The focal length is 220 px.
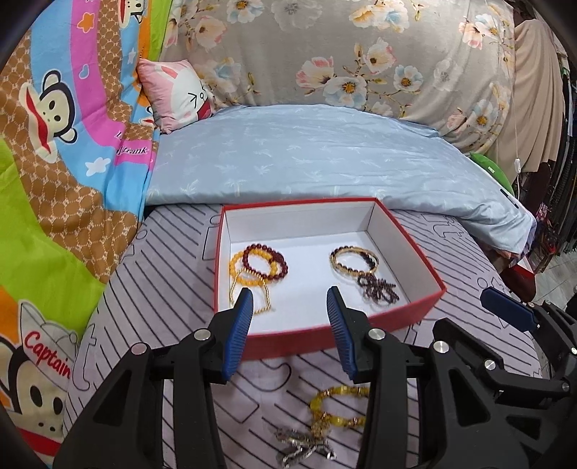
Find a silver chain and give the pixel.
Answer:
(303, 446)

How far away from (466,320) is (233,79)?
1.181 metres

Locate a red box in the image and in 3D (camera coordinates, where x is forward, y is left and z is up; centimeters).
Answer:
(300, 341), at (17.3, -1.0, -9.1)

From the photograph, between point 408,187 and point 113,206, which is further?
point 408,187

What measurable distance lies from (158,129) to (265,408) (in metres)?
0.858

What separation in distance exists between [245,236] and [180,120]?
0.692 m

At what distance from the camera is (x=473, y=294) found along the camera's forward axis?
24.5 cm

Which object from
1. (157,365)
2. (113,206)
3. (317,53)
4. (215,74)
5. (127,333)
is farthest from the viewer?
(215,74)

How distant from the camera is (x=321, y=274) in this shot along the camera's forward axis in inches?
11.15

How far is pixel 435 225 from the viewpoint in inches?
14.84

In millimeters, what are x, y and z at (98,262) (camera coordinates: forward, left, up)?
(284, 337, -50)

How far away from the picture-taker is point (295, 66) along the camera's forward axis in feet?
2.672

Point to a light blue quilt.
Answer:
[307,159]

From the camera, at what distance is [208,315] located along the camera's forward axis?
0.229 m

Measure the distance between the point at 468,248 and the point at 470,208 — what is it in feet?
0.453

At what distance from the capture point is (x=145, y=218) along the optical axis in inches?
14.93

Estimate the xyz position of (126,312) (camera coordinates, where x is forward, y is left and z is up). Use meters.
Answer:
(0.211, 0.204, -0.098)

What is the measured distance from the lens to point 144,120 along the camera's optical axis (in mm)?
538

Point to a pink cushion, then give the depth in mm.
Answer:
[177,94], 651 mm

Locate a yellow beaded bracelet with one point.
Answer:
[335, 406]

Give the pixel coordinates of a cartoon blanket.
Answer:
(54,162)

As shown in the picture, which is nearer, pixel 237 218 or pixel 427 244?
pixel 237 218

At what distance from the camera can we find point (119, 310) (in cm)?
21.1
